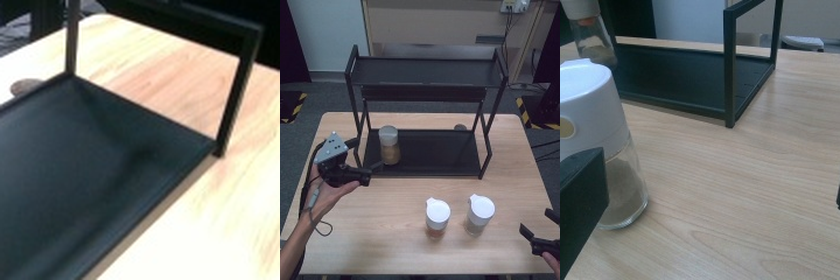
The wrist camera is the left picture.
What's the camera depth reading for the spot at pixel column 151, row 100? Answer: 21.9 inches
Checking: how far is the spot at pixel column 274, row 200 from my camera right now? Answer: 17.4 inches
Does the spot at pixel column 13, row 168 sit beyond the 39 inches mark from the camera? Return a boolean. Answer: False
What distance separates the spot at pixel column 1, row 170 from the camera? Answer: 16.0 inches
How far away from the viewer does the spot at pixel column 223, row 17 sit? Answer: 15.9 inches
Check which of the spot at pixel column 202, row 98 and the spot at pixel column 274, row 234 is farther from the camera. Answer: The spot at pixel column 202, row 98
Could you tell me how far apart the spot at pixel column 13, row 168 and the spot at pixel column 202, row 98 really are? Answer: 10.0 inches
